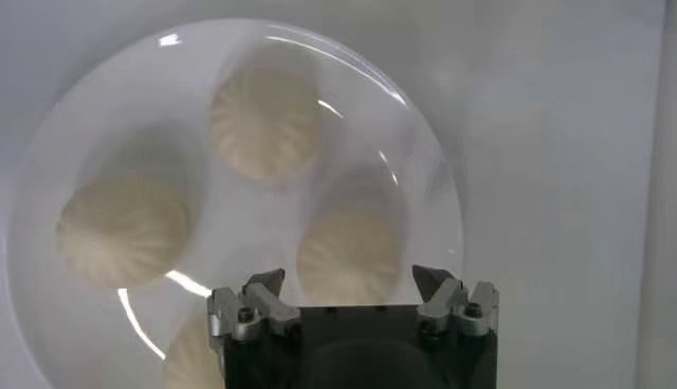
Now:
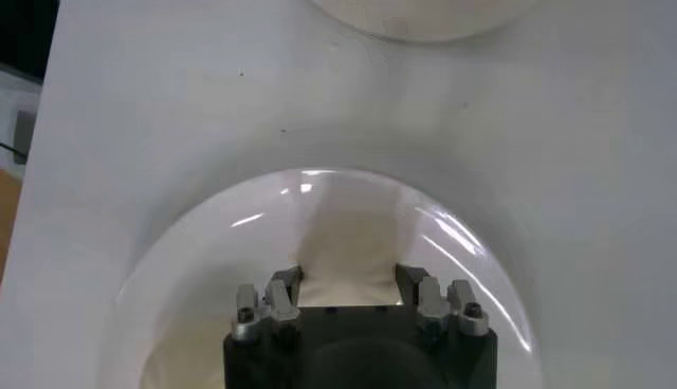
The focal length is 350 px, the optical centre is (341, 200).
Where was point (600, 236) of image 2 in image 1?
[527, 103]
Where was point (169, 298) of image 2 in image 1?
[93, 152]
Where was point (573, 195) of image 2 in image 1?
[504, 63]
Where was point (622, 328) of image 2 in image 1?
[544, 189]
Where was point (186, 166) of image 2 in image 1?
[109, 23]
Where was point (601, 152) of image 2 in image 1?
[531, 24]
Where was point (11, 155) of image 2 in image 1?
out of view
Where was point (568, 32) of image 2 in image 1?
out of view
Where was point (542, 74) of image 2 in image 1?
out of view
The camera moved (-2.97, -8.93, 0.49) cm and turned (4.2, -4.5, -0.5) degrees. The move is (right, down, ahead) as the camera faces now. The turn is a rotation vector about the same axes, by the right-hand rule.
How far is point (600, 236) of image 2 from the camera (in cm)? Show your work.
Match in image 1: (527, 103)
Lens distortion: small
Corrected for the turn = (527, 103) rotated by (-4.2, 4.5, 0.5) degrees = (561, 128)
Disparity in y = 128 - 236 = -108 px
Pixels from centre = 128 - 200 = -72 px
Depth = (focal length * move down - pixels from centre * move ahead) / disparity = (350 * (-8.93) - (-72) * 0.49) / (-108) = (-3125.5 - (-35.28)) / (-108) = -3090.22 / (-108) = 28.6 cm
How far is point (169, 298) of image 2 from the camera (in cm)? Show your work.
Match in image 1: (93, 152)
Lens distortion: small
Corrected for the turn = (93, 152) rotated by (-4.2, 4.5, 0.5) degrees = (134, 178)
Disparity in y = 178 - 298 = -120 px
Pixels from centre = 178 - 200 = -22 px
Depth = (focal length * move down - pixels from centre * move ahead) / disparity = (350 * (-8.93) - (-22) * 0.49) / (-120) = (-3125.5 - (-10.78)) / (-120) = -3114.72 / (-120) = 26.0 cm
